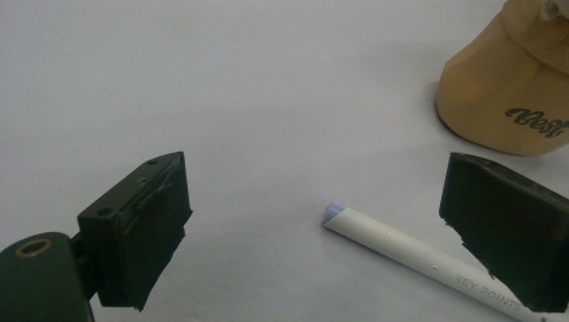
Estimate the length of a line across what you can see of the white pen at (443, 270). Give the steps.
Actual span ≈ 1.3 cm
Edges: (438, 282), (451, 257)
Span in pixels = √((451 - 438)² + (282 - 257)²) = 28 px
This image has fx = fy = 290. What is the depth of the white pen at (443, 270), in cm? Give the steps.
Depth = focal length × actual span / span in pixels = 290 × 1.3 / 28 = 13.5 cm
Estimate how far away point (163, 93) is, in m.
0.170
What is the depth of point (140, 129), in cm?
15.4
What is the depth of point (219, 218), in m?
0.135
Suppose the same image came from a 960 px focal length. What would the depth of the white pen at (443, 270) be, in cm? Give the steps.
Depth = focal length × actual span / span in pixels = 960 × 1.3 / 28 = 44.6 cm
